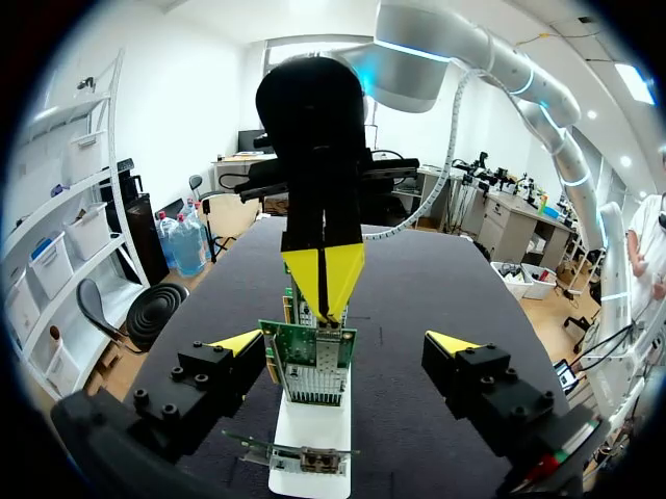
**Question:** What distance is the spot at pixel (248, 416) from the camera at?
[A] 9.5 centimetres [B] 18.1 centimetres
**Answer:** B

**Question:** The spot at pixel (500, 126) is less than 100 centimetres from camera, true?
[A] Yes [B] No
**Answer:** B

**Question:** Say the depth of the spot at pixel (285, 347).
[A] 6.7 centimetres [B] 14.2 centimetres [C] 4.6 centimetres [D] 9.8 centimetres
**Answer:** B

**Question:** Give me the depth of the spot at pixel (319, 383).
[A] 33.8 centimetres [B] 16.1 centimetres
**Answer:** B

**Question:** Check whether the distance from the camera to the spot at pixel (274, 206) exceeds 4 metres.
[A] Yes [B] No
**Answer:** B

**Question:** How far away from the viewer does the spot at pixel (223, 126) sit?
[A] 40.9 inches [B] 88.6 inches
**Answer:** B

